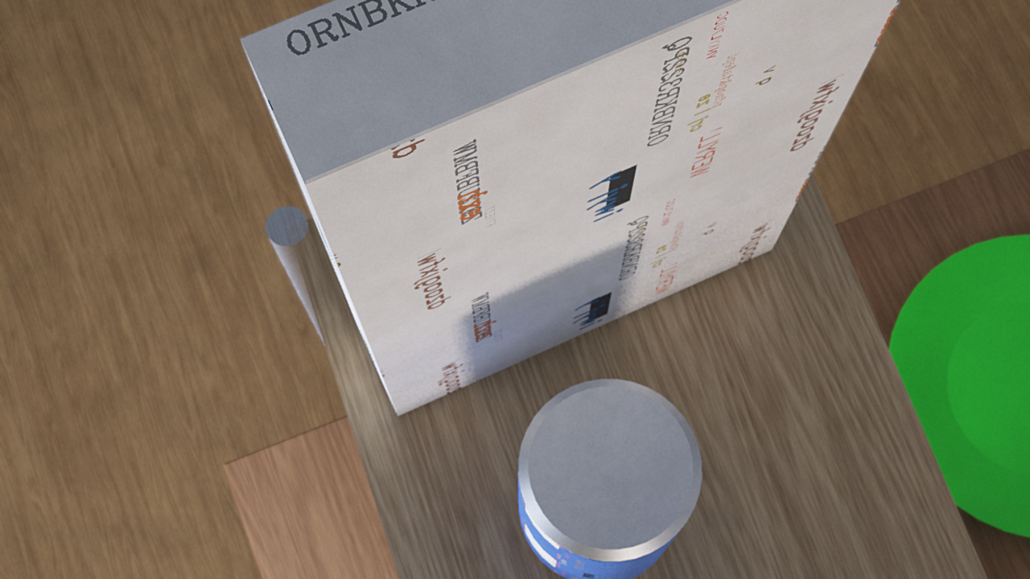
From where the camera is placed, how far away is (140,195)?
2.230 metres

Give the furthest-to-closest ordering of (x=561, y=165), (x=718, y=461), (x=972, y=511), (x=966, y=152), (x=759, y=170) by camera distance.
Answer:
1. (x=966, y=152)
2. (x=972, y=511)
3. (x=718, y=461)
4. (x=759, y=170)
5. (x=561, y=165)

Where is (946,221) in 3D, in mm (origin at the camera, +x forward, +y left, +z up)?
(1311, -383, 60)

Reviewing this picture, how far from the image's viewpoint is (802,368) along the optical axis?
714 mm

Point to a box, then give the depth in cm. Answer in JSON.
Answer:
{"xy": [547, 158], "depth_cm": 47.3}

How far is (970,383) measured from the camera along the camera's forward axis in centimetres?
126.5

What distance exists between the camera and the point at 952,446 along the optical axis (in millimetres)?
1244

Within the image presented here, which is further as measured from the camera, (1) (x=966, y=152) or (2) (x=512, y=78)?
(1) (x=966, y=152)

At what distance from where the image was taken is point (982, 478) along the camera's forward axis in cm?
123.5

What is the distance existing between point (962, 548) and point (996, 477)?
1.914ft

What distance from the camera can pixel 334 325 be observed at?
0.722m

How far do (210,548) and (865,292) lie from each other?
3.724 feet

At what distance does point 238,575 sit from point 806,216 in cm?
149.8

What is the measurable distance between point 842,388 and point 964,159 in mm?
1633

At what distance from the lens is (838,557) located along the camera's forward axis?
68.8cm

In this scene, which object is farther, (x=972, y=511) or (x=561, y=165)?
(x=972, y=511)

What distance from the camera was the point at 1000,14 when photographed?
2.308 metres

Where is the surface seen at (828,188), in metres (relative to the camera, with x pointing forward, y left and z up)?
(2.227, -0.473, 0.152)
